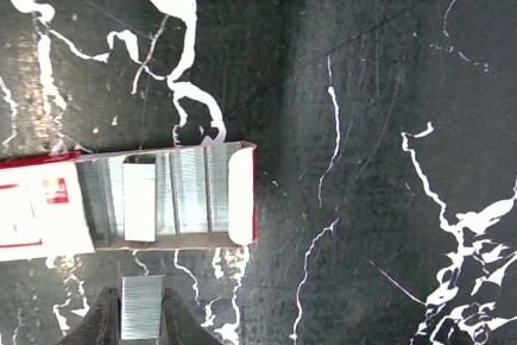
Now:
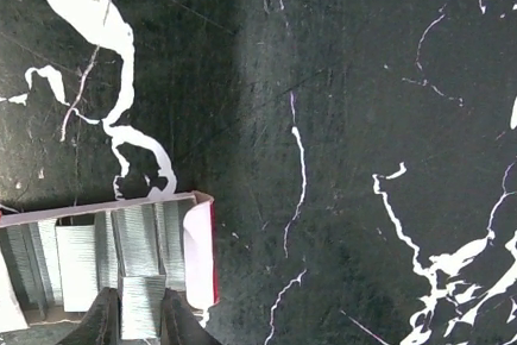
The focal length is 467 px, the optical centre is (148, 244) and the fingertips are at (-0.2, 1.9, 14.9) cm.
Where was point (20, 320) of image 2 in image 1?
[89, 244]
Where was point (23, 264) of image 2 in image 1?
[93, 198]
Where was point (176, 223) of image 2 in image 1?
[223, 168]
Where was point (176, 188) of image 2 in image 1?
[225, 138]
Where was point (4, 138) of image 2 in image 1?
[87, 90]
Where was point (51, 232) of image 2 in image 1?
[119, 169]
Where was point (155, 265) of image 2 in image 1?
[203, 205]
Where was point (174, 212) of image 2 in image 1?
[222, 159]
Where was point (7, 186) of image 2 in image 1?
[87, 130]
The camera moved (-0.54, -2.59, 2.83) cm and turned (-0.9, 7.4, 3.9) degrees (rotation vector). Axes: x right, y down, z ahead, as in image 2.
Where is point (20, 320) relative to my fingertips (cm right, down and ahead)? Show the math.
Same point in image 1: (89, 244)
Lens distortion: small
Corrected for the turn = (89, 244) rotated by (0.9, -7.4, -3.9) degrees = (26, 243)
Shift in y = 243 - 320 = -77 px
Pixels from centre = 243 - 244 = -1 px
Depth = (focal length × move down - pixels from centre × move ahead) / shift = (467 × (-2.59) - (-1) × 2.83) / (-77) = (-1209.53 - (-2.83)) / (-77) = -1206.7 / (-77) = 15.7 cm
Right of the camera = (x - centre x) × depth / focal length = (20 - 148) × 15.7 / 467 = -4.3 cm
Down from the camera = (y - centre y) × depth / focal length = (320 - 244) × 15.7 / 467 = 2.6 cm
Offset = (right, down, depth) - fingertips = (-4.3, 2.6, 15.7) - (-0.2, 1.9, 14.9) = (-4.1, 0.7, 0.8) cm
Would closing now pinch that exact spot? maybe
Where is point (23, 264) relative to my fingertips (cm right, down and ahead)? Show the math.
Same point in image 1: (93, 198)
Lens distortion: small
Corrected for the turn = (93, 198) rotated by (0.9, -7.4, -3.9) degrees = (27, 195)
Shift in y = 195 - 264 = -69 px
Pixels from centre = 195 - 244 = -49 px
Depth = (focal length × move down - pixels from centre × move ahead) / shift = (467 × (-2.59) - (-49) × 2.83) / (-69) = (-1209.53 - (-138.67)) / (-69) = -1070.86 / (-69) = 15.5 cm
Right of the camera = (x - centre x) × depth / focal length = (23 - 148) × 15.5 / 467 = -4.1 cm
Down from the camera = (y - centre y) × depth / focal length = (264 - 244) × 15.5 / 467 = 0.7 cm
Offset = (right, down, depth) - fingertips = (-4.1, 0.7, 15.5) - (-0.2, 1.9, 14.9) = (-3.9, -1.2, 0.6) cm
Would closing now pinch that exact spot? maybe
